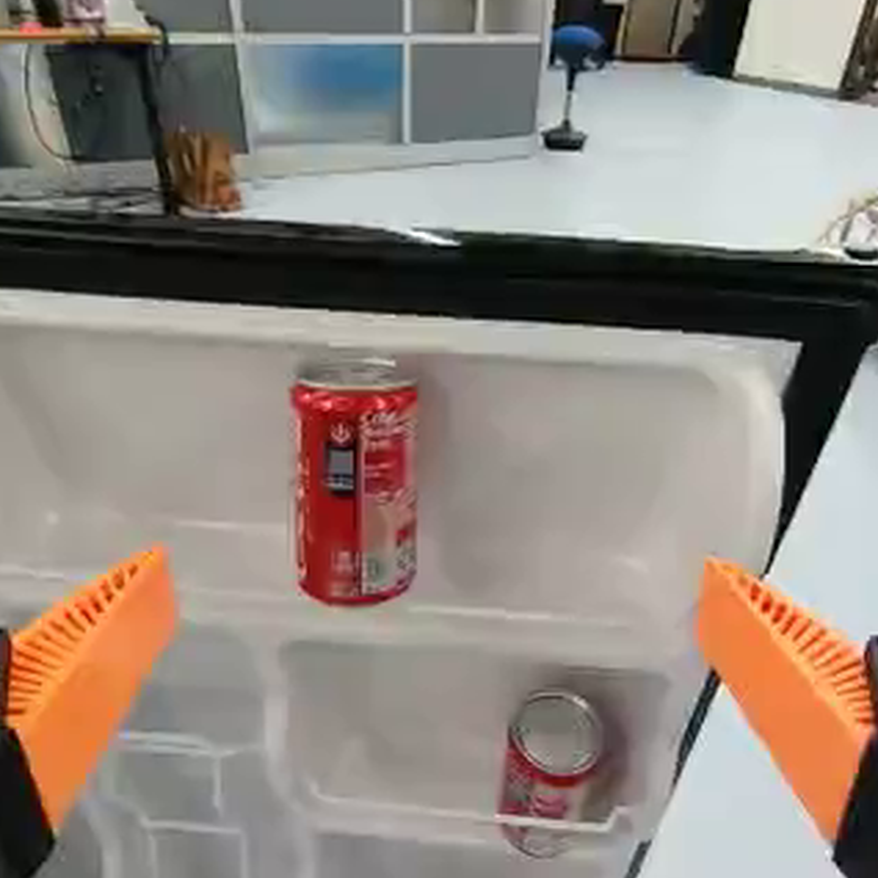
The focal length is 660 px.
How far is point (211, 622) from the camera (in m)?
0.325
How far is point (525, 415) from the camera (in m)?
0.312
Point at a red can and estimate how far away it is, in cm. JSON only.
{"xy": [352, 404], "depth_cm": 26.4}
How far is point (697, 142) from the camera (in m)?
4.703
